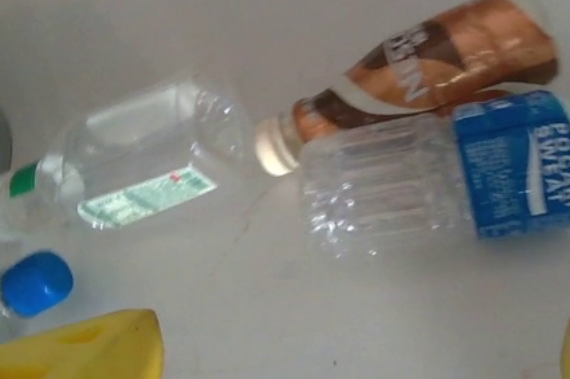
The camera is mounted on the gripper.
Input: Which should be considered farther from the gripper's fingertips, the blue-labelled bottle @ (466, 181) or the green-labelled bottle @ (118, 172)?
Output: The green-labelled bottle.
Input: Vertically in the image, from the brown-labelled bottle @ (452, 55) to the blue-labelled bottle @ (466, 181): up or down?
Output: Down.
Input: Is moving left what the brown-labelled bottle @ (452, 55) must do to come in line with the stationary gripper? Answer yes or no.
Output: Yes.
